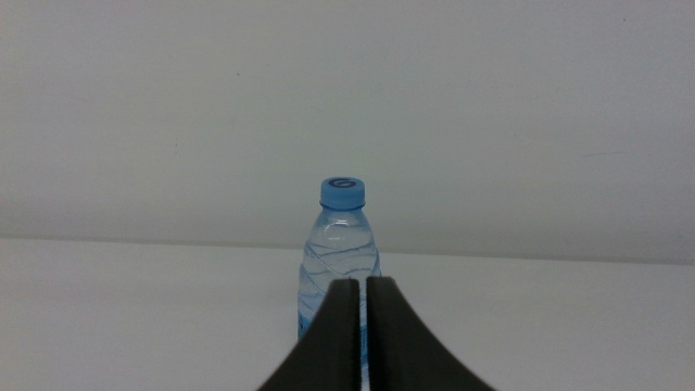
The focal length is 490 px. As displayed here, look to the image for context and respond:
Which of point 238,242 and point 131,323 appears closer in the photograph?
point 131,323

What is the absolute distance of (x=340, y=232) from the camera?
33.9cm

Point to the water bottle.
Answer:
[339,255]

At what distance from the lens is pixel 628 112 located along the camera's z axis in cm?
58.0

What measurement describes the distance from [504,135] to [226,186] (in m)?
0.35

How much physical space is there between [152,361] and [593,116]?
0.54 metres

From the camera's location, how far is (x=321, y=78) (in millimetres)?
578

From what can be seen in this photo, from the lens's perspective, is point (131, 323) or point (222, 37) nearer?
point (131, 323)

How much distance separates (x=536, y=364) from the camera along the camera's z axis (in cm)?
41.7

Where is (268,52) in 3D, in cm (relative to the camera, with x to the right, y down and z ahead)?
(-8.3, -16.9, 57.0)

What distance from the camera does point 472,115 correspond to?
0.59 metres

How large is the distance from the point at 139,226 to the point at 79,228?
0.08 meters

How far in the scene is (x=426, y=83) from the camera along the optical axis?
57.6cm

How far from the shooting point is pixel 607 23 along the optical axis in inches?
21.45

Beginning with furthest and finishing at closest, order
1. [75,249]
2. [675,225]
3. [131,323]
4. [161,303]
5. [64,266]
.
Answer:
[675,225], [75,249], [64,266], [161,303], [131,323]

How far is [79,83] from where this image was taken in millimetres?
593

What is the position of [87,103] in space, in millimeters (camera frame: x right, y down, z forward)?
(-309, -115, 602)

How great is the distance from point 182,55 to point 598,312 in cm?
53.2
